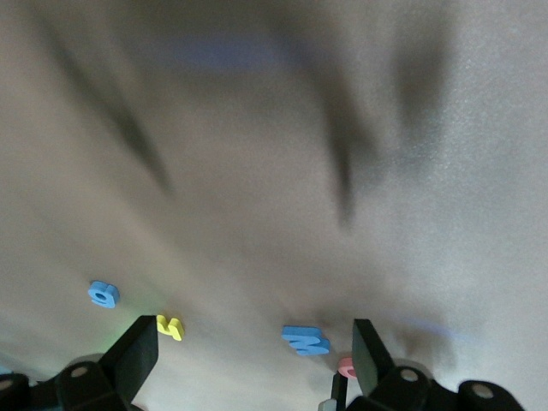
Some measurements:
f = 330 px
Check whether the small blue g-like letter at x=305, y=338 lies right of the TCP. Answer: yes
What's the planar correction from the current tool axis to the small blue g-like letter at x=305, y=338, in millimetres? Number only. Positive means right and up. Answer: [33, -50]
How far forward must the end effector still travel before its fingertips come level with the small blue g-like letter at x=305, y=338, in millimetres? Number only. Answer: 96
